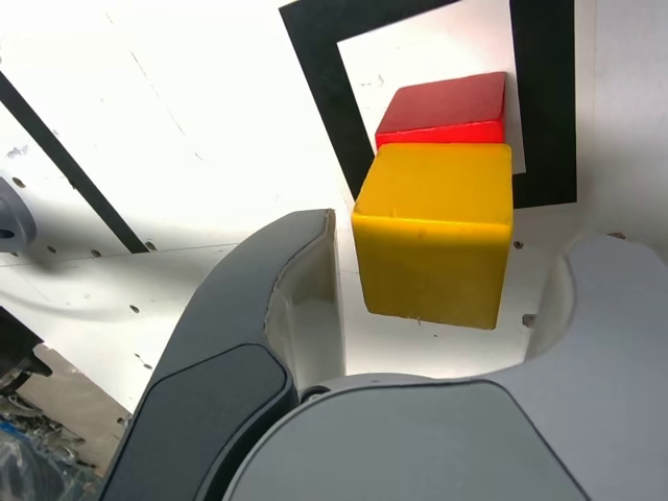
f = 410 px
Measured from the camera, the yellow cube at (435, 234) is 10 cm away.
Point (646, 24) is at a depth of 13 cm.
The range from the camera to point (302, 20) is 16 cm.
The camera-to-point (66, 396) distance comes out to 377 cm.
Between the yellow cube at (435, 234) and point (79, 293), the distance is 38 cm.
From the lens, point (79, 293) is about 38 cm away.
